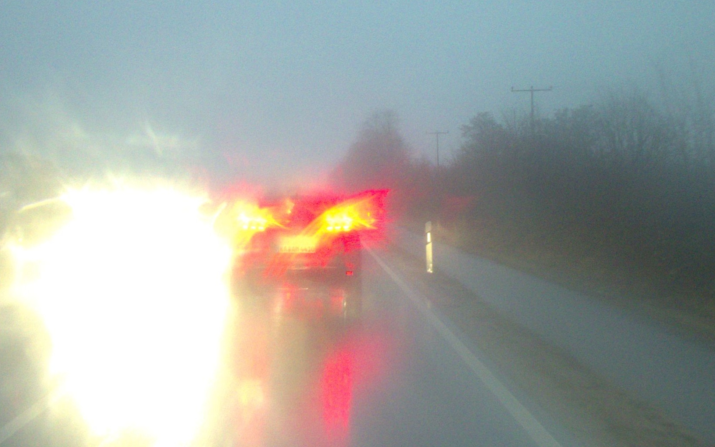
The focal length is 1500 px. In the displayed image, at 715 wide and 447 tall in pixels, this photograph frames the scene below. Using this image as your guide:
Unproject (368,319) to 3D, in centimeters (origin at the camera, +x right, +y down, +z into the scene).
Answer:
(14, 120, 1886)

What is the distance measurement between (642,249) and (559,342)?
1271 cm

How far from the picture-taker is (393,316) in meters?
18.8

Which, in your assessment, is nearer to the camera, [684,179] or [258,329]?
[258,329]

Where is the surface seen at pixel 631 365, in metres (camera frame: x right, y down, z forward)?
(2.77, 1.43, 15.24)

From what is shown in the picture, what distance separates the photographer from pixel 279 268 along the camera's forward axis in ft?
61.7

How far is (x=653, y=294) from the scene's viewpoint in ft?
91.0

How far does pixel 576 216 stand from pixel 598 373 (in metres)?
29.2

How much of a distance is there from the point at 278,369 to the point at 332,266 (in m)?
1.45

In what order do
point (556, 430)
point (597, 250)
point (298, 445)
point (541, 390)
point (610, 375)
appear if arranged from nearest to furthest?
point (556, 430)
point (541, 390)
point (610, 375)
point (298, 445)
point (597, 250)

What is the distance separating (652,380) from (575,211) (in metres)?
29.1

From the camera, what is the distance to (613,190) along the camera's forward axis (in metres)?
34.6

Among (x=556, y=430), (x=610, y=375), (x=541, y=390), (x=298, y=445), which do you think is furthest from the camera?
(x=298, y=445)

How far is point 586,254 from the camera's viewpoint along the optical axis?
119 ft

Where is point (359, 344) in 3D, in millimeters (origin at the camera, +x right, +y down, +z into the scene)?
(26, 1517, 18943)

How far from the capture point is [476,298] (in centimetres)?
2505

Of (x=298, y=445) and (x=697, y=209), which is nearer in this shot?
(x=298, y=445)

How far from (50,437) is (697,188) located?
710 inches

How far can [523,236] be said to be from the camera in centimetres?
4772

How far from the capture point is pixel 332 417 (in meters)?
18.8

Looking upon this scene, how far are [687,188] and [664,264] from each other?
1.91 meters

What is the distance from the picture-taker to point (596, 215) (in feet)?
117

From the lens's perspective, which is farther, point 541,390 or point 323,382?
point 323,382
